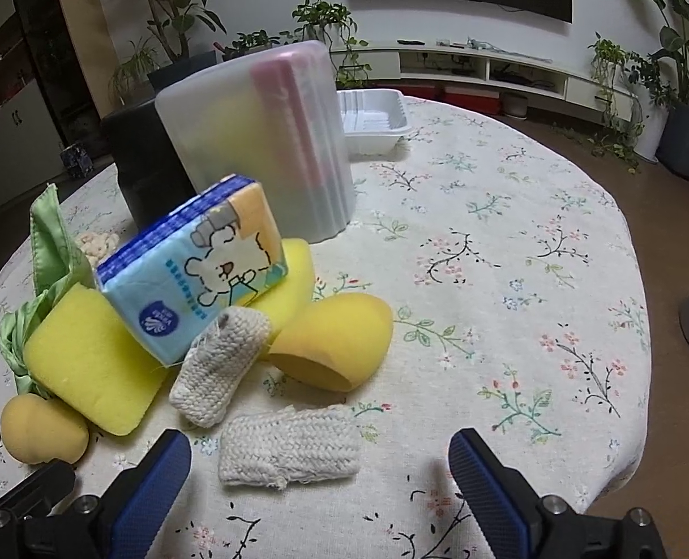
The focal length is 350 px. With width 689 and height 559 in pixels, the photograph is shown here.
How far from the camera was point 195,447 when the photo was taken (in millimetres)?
130

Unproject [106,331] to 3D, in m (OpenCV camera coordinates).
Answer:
(-0.106, 0.020, 0.128)

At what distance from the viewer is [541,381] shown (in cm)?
14.2

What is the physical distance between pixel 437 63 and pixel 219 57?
130.9cm

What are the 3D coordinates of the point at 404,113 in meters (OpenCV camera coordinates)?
(0.065, -0.177, 0.335)

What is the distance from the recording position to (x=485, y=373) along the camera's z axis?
0.487 ft

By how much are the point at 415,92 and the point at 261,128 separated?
1.962 metres

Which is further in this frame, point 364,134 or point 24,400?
point 364,134

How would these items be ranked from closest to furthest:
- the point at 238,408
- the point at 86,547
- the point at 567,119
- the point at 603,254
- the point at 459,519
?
the point at 86,547
the point at 459,519
the point at 238,408
the point at 603,254
the point at 567,119

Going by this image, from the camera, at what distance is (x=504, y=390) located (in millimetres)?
141

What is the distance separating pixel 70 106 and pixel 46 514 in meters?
2.860

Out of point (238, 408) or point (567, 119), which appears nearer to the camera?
point (238, 408)

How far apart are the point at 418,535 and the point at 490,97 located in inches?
85.88

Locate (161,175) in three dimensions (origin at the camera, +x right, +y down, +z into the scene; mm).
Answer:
(-128, -80, 219)

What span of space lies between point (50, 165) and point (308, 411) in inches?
128.47

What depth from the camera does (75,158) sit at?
1883 mm

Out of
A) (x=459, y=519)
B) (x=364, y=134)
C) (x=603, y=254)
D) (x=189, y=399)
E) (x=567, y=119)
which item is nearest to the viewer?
(x=459, y=519)

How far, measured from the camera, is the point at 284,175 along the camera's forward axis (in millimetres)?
196

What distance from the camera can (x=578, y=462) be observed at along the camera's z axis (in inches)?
4.33

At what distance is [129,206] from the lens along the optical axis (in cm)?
24.1

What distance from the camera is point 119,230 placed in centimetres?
28.4

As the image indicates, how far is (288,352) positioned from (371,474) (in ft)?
0.190

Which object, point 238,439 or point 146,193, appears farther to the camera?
point 146,193
